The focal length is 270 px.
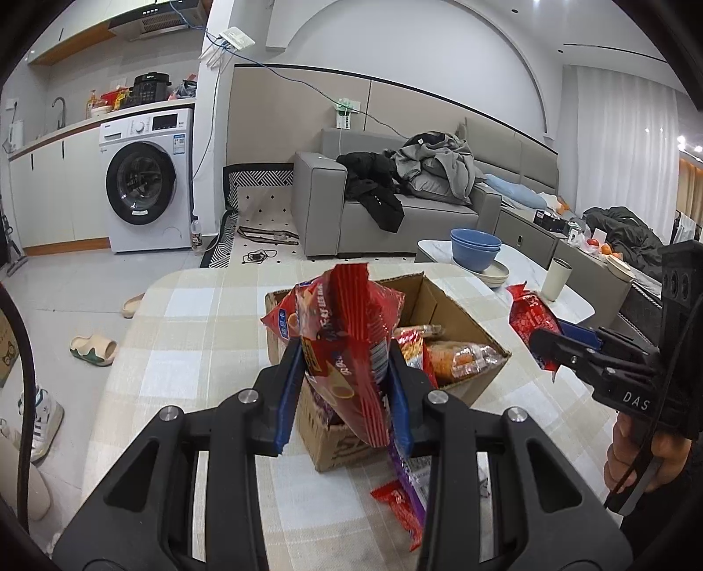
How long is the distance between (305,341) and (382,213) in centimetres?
199.9

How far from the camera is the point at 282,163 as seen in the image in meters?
2.519

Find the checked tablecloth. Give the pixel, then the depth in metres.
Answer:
(198, 334), 0.448 metres

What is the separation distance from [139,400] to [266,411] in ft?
1.287

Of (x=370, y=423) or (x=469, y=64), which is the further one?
(x=469, y=64)

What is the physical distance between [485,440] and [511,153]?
161.55 inches

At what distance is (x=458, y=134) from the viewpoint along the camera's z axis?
2.753 m

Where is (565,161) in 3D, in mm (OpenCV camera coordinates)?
(3749, -1985, 3158)

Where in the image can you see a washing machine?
(145, 180)

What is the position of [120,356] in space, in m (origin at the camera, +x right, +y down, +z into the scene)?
(-0.400, 0.139, 0.346)

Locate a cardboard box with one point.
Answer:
(457,308)

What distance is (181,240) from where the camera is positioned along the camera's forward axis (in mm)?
1964

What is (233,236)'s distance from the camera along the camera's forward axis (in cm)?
220.5

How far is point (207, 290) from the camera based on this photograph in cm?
57.1

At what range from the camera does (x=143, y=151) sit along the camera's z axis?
1.463 meters

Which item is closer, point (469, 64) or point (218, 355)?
point (218, 355)

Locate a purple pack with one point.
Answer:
[409, 475]

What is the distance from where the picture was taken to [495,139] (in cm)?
282.1

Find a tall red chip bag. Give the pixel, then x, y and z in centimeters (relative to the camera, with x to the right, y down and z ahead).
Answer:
[347,334], at (0.1, 1.9, 9.1)

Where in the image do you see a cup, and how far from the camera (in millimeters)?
[556, 279], 1011 millimeters

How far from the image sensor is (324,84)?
2.162 meters

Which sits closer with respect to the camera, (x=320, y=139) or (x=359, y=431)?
(x=359, y=431)

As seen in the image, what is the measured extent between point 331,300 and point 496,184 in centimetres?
323.5
